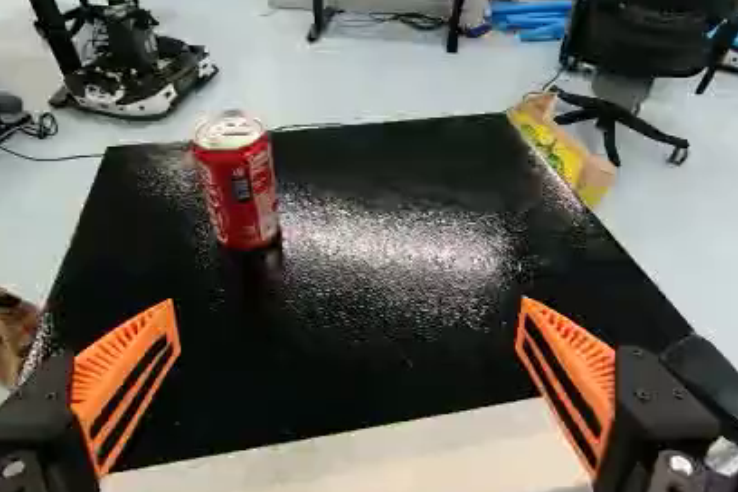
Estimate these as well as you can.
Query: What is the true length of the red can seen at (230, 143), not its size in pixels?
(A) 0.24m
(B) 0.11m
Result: (B)
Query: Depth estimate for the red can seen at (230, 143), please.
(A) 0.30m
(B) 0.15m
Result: (A)
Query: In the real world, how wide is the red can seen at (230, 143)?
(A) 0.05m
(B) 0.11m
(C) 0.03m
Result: (A)
